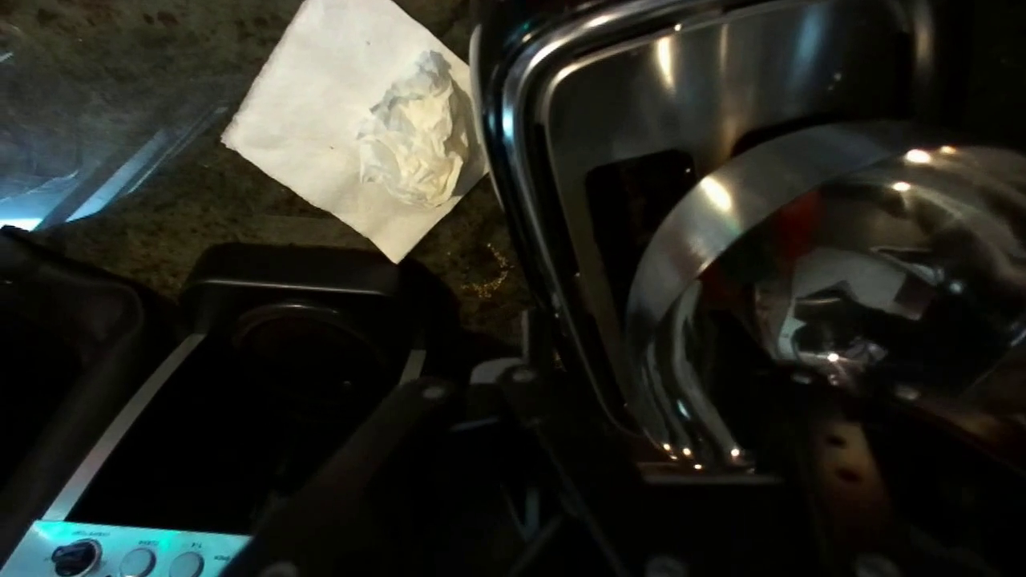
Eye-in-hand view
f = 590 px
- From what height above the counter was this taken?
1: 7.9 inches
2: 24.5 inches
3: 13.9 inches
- 3
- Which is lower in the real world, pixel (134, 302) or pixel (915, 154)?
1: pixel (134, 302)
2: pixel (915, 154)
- 1
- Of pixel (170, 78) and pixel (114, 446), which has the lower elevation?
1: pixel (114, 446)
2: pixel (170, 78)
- 2
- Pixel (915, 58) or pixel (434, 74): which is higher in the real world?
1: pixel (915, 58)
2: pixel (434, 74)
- 1
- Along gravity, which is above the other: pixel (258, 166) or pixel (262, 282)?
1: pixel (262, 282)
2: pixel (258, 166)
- 1
